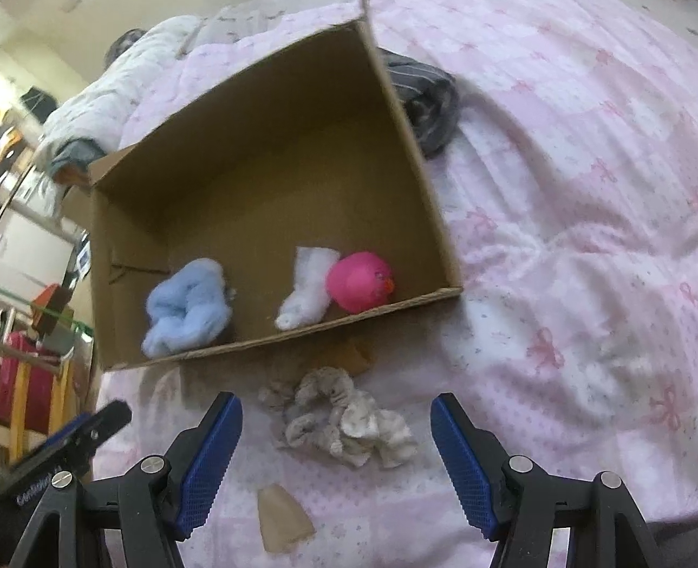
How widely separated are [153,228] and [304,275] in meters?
0.199

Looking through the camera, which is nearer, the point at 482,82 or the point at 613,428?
the point at 613,428

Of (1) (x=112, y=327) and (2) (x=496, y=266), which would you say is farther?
(1) (x=112, y=327)

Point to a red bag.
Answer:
(39,399)

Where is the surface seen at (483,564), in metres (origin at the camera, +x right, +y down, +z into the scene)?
(0.079, 0.154, 0.126)

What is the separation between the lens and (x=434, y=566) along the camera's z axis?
0.135m

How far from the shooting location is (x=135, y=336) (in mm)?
263

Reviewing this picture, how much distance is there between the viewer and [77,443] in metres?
0.119

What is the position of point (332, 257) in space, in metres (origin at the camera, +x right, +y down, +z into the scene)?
(-0.013, -0.020, 0.250)

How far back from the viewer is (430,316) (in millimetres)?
210

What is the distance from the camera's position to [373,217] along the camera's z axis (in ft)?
0.837

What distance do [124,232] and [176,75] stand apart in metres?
0.652

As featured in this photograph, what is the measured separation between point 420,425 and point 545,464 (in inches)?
3.19

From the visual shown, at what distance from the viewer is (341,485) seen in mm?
186

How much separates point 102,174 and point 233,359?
23.5 centimetres

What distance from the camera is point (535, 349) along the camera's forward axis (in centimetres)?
16.5

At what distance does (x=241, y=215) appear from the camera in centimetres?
29.9

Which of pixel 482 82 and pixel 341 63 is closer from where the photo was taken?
pixel 341 63
